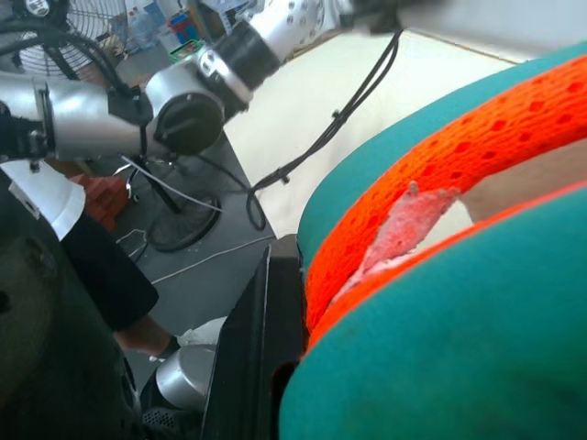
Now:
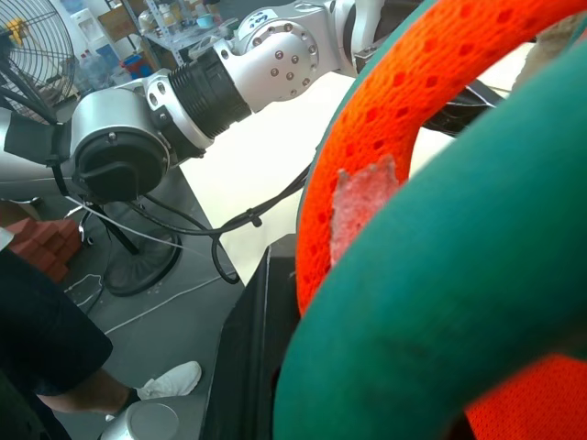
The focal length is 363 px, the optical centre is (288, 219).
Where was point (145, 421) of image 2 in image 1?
[192, 362]
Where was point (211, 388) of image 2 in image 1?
on the gripper
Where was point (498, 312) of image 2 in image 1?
on the gripper
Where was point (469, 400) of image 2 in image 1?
on the gripper
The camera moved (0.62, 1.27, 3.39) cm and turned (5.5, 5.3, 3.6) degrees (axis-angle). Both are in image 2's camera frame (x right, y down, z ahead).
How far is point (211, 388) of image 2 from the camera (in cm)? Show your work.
In image 1: it moves with the camera, so can't triangulate
Estimated depth ≈ 6.3 cm
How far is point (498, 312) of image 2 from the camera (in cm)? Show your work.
In image 1: it moves with the camera, so can't triangulate
Estimated depth ≈ 4.9 cm
